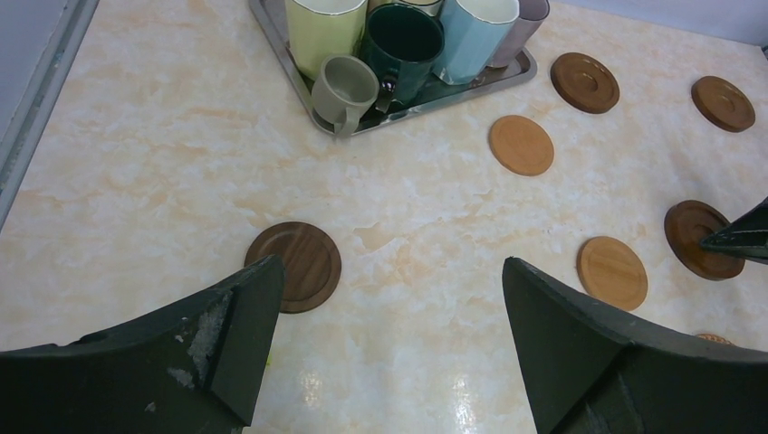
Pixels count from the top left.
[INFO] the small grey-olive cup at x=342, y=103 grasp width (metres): 0.058
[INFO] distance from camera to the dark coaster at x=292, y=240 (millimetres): 381
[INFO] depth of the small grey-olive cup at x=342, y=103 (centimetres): 39.5
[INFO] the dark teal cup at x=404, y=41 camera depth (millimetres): 459
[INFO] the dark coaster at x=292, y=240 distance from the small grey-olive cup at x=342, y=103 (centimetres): 14.6
